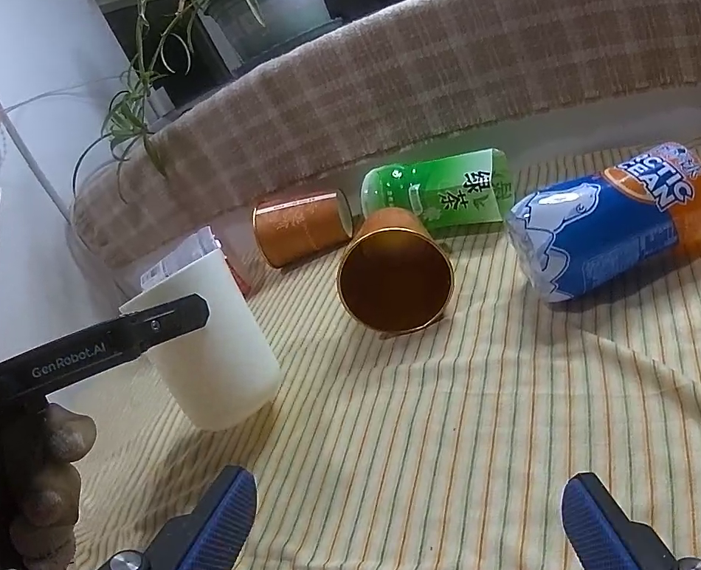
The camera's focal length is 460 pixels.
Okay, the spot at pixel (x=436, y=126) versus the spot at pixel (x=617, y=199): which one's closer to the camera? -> the spot at pixel (x=617, y=199)
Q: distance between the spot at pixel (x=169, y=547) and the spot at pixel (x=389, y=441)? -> ~17.2 centimeters
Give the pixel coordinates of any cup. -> (x=212, y=343)
